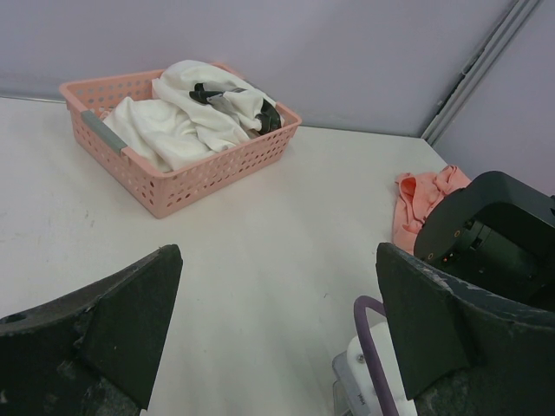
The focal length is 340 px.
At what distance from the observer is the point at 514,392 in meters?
0.06

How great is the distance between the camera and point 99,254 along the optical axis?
0.37 meters

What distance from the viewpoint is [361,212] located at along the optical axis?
57.8 cm

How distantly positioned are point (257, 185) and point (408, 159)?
16.46 inches

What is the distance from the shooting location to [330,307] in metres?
0.42

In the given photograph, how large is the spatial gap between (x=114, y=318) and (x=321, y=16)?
65.4 cm

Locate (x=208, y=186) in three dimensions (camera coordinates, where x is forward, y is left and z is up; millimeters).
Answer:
(473, 104, 29)

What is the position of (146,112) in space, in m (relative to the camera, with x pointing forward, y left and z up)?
(0.481, 0.194, 0.136)

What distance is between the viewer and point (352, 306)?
434 mm

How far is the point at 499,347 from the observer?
0.07 m

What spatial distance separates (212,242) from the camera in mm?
434

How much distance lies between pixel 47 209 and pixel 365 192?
49.0cm

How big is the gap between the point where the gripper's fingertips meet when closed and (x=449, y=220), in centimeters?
11.1

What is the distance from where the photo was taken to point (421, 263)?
0.378ft

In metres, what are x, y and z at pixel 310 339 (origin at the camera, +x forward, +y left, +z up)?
(0.382, -0.032, -0.150)

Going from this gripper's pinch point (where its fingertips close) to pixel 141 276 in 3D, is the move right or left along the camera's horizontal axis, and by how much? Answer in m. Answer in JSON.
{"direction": "left", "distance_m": 0.042}

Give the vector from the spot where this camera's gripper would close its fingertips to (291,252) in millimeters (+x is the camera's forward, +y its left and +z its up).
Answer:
(315, -15, -43)

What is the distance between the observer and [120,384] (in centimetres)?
9.2

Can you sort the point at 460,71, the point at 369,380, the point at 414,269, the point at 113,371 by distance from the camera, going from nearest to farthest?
1. the point at 113,371
2. the point at 414,269
3. the point at 369,380
4. the point at 460,71

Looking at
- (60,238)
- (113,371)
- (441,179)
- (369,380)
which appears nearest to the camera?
(113,371)

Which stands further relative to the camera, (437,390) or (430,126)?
(430,126)

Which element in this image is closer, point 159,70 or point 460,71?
point 159,70

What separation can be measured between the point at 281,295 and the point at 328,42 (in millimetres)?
500

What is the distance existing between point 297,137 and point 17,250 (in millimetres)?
493

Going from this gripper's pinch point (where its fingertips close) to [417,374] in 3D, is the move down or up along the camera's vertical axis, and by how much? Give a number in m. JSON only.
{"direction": "down", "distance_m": 0.033}

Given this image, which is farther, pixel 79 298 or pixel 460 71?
pixel 460 71

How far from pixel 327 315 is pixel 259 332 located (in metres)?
0.09
